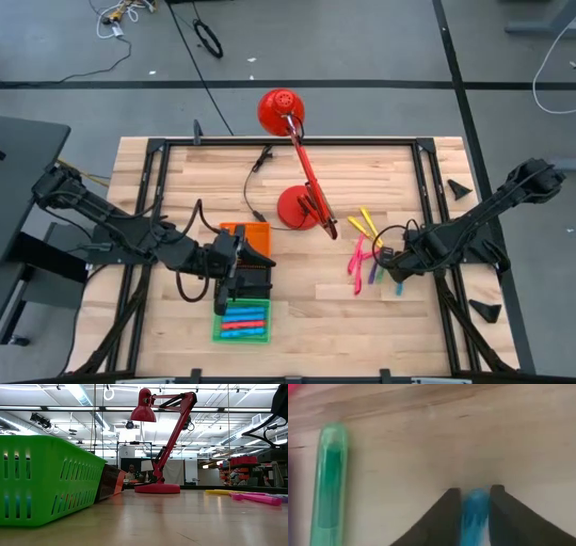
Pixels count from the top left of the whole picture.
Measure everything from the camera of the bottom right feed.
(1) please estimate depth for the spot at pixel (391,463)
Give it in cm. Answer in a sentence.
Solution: Along the camera's viewing axis, the spot at pixel (391,463) is 10.4 cm out.
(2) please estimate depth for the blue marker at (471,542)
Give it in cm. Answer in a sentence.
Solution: Along the camera's viewing axis, the blue marker at (471,542) is 11.3 cm out.
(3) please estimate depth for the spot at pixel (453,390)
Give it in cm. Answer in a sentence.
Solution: Along the camera's viewing axis, the spot at pixel (453,390) is 9.1 cm out.
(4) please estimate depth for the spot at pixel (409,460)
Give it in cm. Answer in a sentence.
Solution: Along the camera's viewing axis, the spot at pixel (409,460) is 10.3 cm out.
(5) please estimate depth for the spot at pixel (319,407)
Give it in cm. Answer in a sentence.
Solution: Along the camera's viewing axis, the spot at pixel (319,407) is 9.9 cm out.
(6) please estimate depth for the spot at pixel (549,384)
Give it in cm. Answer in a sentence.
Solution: Along the camera's viewing axis, the spot at pixel (549,384) is 8.6 cm out.
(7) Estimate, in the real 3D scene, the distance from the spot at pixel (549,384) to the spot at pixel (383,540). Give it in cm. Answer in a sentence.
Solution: Taking depth into account, the spot at pixel (549,384) and the spot at pixel (383,540) are 9.1 cm apart.
